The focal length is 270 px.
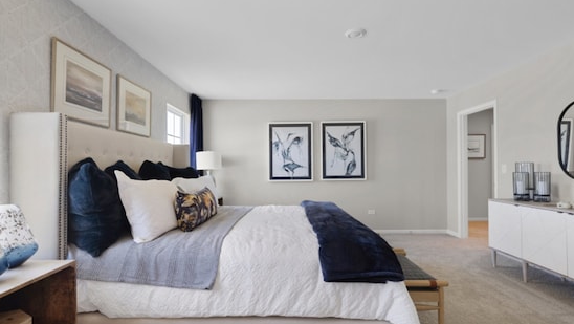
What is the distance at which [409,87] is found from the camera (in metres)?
4.11

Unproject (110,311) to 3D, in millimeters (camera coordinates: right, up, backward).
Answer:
(-957, -813, -1440)

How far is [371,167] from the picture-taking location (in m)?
4.68

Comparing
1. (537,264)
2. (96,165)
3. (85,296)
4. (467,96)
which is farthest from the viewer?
(467,96)

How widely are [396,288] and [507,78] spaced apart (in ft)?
11.3

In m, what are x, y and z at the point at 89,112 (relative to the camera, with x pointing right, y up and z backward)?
(-1.60, 0.40, -2.18)

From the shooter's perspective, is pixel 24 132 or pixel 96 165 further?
pixel 96 165

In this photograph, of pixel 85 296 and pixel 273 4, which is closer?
pixel 85 296

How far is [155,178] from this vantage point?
8.01ft

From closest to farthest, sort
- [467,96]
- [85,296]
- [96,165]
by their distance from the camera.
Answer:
[85,296] → [96,165] → [467,96]

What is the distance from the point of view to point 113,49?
97.9 inches

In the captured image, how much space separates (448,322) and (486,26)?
2.43m

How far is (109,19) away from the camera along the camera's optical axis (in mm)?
2226

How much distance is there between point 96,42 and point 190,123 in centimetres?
208

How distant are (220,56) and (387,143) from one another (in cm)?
313

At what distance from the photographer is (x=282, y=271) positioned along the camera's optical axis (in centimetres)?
143

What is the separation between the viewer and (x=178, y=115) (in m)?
4.14

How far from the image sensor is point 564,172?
8.85ft

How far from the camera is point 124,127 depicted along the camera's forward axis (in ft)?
8.63

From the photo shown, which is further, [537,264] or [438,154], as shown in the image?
[438,154]

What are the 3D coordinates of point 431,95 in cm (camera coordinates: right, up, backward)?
(240, 110, -456)

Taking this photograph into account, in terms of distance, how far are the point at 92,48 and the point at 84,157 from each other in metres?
1.01

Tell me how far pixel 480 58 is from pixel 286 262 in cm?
317
